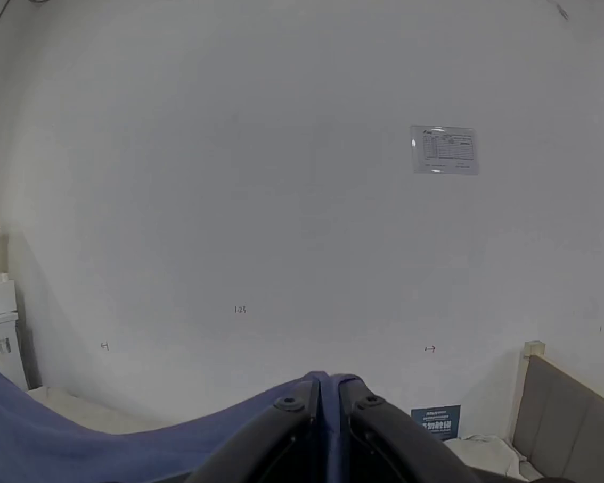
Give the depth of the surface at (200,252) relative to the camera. Roughly 995 mm.
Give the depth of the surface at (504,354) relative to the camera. Roughly 811 mm.
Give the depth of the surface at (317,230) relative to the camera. Roughly 931 mm.
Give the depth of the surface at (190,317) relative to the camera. Roughly 994 mm.
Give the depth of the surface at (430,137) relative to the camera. Roughly 880 mm.
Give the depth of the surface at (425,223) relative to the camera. Roughly 876 mm.
